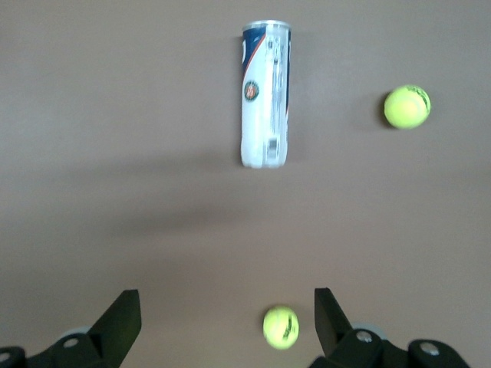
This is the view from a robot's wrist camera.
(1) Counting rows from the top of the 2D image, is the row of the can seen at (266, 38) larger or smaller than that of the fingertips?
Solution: smaller
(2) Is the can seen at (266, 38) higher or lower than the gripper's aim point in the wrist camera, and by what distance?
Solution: up 236 mm
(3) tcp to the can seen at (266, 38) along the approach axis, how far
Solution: 282 mm
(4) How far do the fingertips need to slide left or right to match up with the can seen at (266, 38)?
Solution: right 41 mm
